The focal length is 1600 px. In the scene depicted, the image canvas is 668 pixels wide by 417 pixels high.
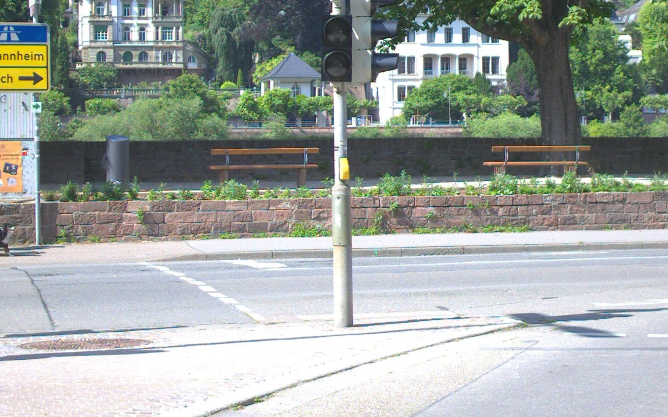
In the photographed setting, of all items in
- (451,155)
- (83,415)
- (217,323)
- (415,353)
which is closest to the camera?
(83,415)

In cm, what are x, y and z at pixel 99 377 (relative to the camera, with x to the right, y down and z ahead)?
(-156, 112, 1064)

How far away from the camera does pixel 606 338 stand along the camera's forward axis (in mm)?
13494

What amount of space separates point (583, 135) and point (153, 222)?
12.6 meters

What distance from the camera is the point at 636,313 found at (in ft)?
50.8

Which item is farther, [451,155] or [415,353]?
[451,155]

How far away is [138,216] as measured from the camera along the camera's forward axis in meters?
26.4

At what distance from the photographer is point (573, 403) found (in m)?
10.2

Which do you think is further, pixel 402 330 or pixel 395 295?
pixel 395 295

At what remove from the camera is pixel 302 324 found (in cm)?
1483

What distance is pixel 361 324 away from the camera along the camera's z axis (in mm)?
13540

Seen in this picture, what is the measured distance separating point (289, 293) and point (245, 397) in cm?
760

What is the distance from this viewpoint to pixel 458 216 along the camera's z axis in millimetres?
27741

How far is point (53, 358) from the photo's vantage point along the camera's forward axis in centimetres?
1183

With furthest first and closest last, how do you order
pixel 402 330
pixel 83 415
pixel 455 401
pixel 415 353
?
pixel 402 330
pixel 415 353
pixel 455 401
pixel 83 415

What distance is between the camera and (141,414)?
30.6 ft

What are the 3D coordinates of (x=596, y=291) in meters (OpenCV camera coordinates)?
(2.89, 0.91, 17.56)

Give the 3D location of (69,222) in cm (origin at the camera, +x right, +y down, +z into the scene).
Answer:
(-431, 23, 2614)

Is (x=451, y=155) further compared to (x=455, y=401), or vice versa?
(x=451, y=155)

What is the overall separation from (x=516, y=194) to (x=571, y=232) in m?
1.19

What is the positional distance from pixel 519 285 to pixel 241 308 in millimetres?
3705

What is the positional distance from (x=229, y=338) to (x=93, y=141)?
21.8 m

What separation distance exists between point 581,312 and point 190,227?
39.6 ft
